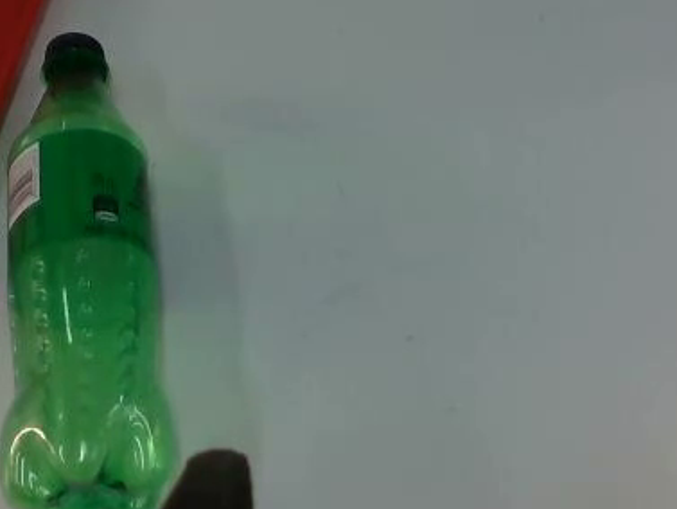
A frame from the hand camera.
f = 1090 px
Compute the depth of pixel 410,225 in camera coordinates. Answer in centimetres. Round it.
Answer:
Roughly 49 cm from the viewpoint.
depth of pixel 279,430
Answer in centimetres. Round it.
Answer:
I'd estimate 43 cm.
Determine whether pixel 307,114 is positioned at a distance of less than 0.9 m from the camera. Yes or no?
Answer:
yes
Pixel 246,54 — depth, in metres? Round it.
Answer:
Somewhere near 0.57 m.
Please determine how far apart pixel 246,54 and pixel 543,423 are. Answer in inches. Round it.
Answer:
It's about 10 in.
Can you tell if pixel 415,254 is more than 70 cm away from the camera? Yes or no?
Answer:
no
